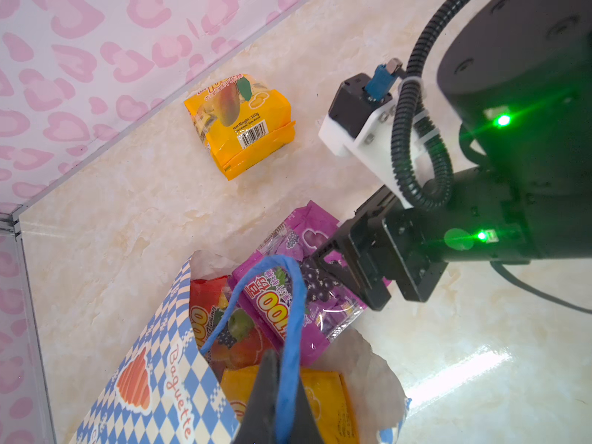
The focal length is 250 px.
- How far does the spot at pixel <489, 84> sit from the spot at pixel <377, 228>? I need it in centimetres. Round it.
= 9
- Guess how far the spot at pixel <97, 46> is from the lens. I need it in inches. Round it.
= 15
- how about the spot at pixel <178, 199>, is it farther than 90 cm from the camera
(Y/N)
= N
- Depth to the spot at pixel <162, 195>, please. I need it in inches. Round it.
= 17
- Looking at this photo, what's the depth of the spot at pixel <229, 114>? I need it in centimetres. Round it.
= 36
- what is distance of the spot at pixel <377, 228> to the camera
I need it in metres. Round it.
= 0.17
